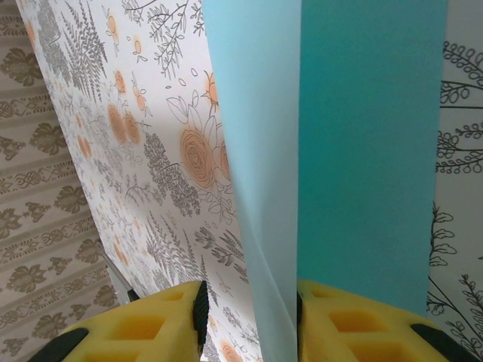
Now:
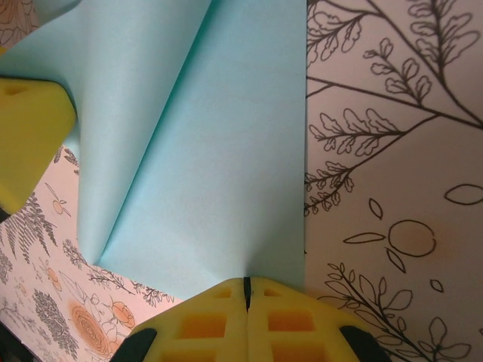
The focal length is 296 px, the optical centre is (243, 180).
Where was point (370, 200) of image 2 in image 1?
out of view
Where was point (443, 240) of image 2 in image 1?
out of view
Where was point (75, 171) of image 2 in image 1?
[241, 277]
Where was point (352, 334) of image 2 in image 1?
on the gripper
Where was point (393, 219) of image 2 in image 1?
out of view
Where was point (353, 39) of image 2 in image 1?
[439, 312]
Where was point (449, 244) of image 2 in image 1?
out of view
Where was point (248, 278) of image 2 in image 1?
on the gripper
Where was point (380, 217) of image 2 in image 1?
out of view
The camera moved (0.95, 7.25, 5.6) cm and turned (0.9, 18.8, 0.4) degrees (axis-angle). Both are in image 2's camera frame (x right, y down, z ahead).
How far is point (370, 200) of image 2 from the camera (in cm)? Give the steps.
Same point in image 1: out of view, so can't triangulate
Depth by eye ≈ 6.5 cm
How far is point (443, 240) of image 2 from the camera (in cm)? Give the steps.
Same point in image 1: out of view, so can't triangulate
Depth by eye ≈ 6.0 cm
